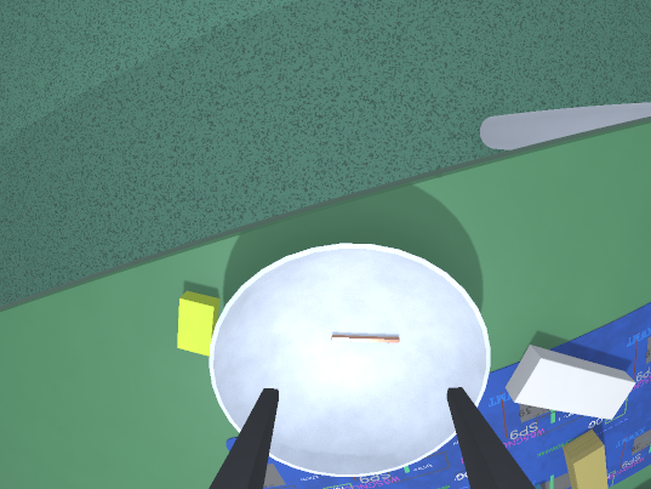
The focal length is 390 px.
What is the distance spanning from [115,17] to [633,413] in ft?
4.692

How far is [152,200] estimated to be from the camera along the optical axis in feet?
3.485

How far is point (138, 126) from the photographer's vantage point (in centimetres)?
100.7

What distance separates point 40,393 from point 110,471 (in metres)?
0.119

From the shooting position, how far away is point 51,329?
1.006ft

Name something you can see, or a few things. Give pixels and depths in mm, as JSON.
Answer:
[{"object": "block", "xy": [196, 322], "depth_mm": 278}, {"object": "bowl", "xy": [350, 381], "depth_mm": 297}]

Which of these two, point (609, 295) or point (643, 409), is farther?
point (643, 409)

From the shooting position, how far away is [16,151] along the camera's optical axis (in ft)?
3.390

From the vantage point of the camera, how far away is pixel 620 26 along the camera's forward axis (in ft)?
2.799

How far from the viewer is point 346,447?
28.3 cm

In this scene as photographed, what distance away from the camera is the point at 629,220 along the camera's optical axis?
259 mm

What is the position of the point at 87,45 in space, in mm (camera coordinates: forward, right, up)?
(942, -732, 602)

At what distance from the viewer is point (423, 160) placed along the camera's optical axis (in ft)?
3.299

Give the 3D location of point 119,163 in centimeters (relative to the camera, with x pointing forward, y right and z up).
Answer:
(103.6, -61.1, 23.7)

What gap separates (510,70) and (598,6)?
1.383 feet

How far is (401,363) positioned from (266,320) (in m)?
0.109
